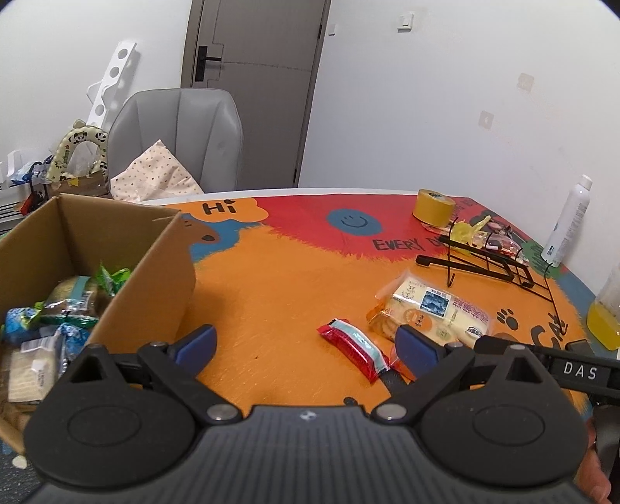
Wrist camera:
Between pixel (449,88) and pixel (300,178), how much farther out is the latter?
128.8 cm
How far away from the viewer does pixel (410,93) sit?
101.9 cm
Give me the range from the camera to pixel (95,114).
117.2 cm
What's the camera's distance to pixel (274,120)?
182.1 cm
the camera and pixel (185,450) less than 10 cm apart?
Yes
Quick check: how far is pixel (300,178) from pixel (95,114)?
152.9 cm
